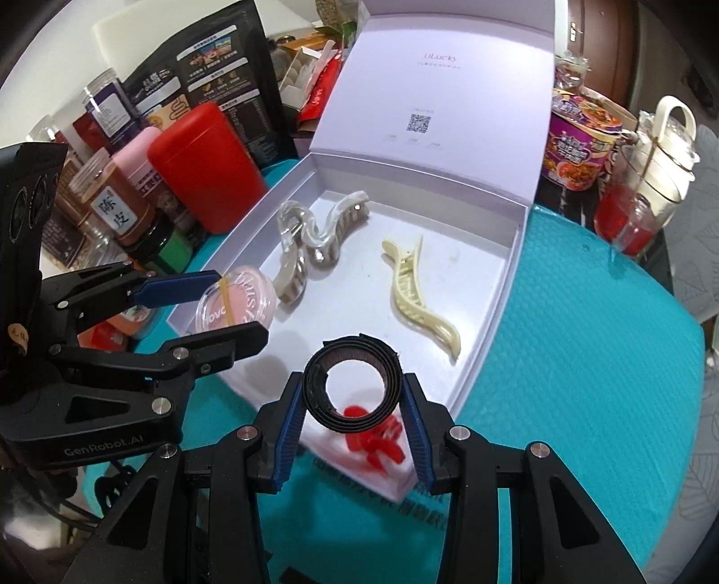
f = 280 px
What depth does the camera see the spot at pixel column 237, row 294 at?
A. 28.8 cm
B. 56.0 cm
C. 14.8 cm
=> C.
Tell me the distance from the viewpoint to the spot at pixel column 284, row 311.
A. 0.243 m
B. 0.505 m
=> A.
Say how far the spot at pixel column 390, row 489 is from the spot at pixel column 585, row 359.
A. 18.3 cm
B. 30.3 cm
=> A.
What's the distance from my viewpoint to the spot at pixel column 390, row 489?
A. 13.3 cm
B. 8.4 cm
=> A.
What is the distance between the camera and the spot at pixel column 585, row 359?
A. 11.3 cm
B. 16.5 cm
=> B.
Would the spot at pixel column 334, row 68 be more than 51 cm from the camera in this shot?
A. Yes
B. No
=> B.
